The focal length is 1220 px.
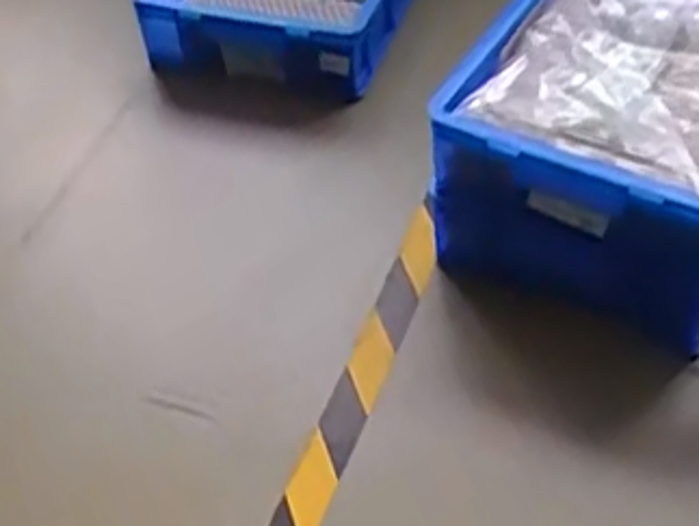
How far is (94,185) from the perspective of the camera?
4.391 ft

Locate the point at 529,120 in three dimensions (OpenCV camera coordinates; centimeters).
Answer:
(16.3, -13.0, 110.6)

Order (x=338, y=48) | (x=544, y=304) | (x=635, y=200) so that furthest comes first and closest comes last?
1. (x=338, y=48)
2. (x=544, y=304)
3. (x=635, y=200)

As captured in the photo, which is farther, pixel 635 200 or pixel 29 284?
pixel 29 284

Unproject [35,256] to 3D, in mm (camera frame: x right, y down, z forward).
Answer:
(-332, -7, 1288)

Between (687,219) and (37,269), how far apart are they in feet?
2.166

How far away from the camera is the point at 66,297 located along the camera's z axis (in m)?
1.272

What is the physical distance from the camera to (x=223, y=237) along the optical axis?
1.308 m

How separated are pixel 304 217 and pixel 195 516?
33.3 centimetres

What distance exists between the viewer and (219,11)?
1.380m

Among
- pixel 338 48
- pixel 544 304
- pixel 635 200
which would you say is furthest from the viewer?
pixel 338 48

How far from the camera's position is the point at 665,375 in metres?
1.162

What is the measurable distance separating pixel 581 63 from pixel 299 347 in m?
0.392

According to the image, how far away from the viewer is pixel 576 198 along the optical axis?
3.594 ft

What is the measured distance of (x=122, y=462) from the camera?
4.059 ft

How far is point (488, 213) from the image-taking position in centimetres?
114.6

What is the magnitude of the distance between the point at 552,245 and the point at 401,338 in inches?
7.19

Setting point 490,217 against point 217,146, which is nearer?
point 490,217

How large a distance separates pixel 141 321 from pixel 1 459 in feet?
0.652

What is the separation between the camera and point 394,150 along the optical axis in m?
1.309

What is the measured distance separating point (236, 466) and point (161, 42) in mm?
515

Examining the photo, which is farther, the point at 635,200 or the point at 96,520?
the point at 96,520

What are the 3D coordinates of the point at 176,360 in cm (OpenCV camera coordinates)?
(-17.8, 10.0, 125.6)
